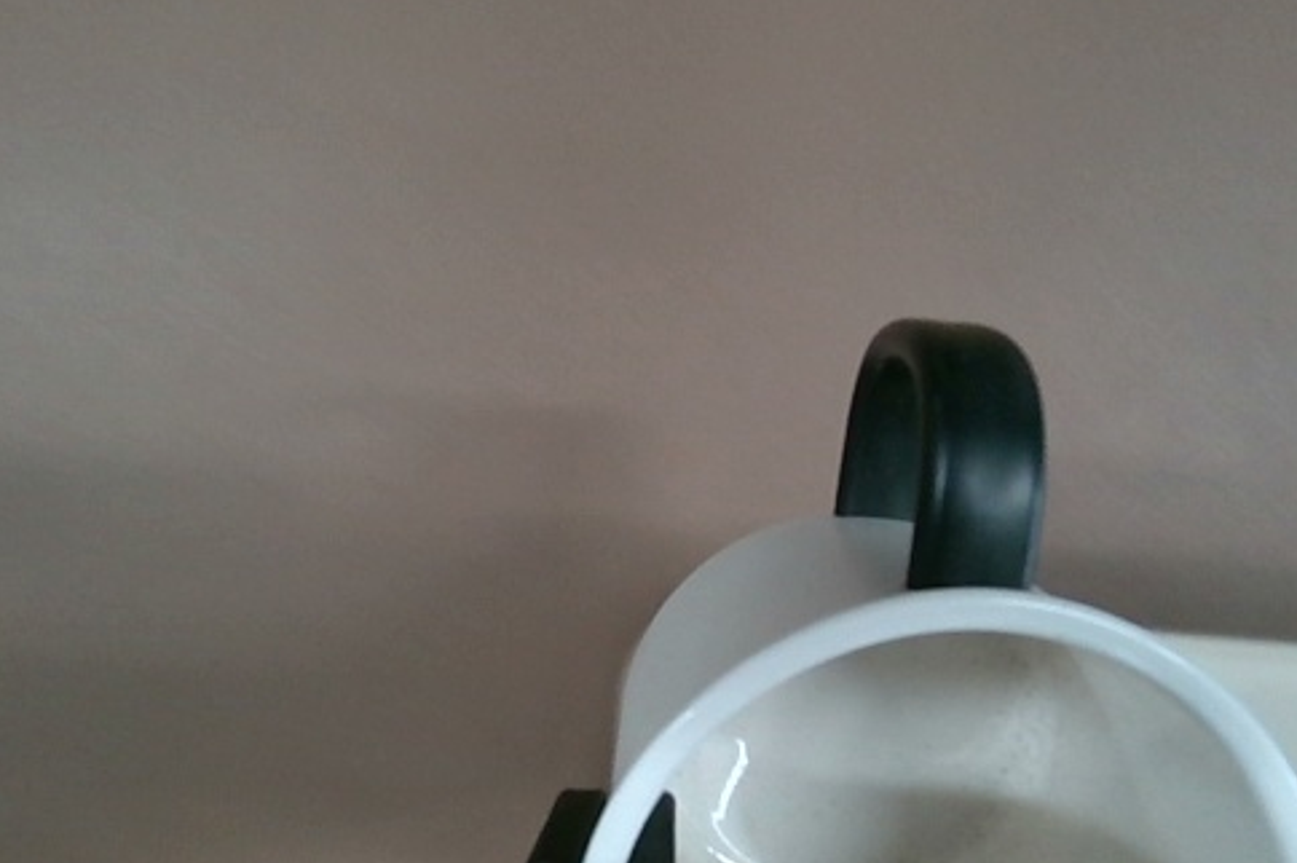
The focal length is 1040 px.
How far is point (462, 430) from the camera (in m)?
0.312
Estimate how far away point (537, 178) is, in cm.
30.8
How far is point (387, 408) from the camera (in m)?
0.311
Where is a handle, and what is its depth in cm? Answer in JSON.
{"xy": [947, 446], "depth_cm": 12.3}
